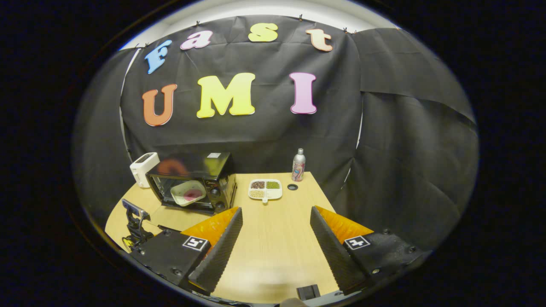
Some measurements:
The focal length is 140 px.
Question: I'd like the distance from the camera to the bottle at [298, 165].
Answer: roughly 67.2 cm

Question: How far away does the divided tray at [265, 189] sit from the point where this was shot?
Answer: roughly 60.1 cm

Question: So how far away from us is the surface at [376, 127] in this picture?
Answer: roughly 66.0 cm

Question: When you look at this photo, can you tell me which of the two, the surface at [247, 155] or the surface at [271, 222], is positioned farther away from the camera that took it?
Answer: the surface at [247, 155]

